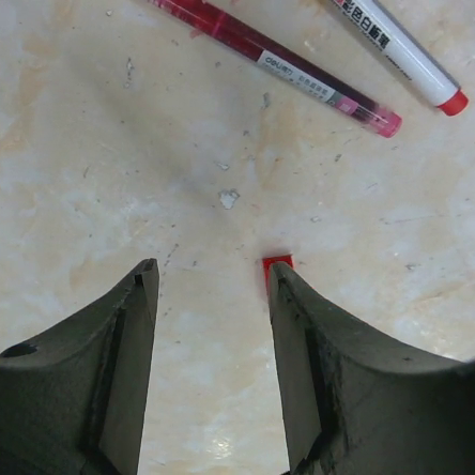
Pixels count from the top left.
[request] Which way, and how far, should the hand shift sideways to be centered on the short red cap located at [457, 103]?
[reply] Should be 8.7 centimetres to the right.
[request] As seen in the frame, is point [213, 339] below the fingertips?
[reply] Yes.
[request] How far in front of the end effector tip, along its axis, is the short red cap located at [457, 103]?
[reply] 4.7 centimetres or so.
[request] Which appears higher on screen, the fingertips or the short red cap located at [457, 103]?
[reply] The short red cap located at [457, 103] is higher in the image.
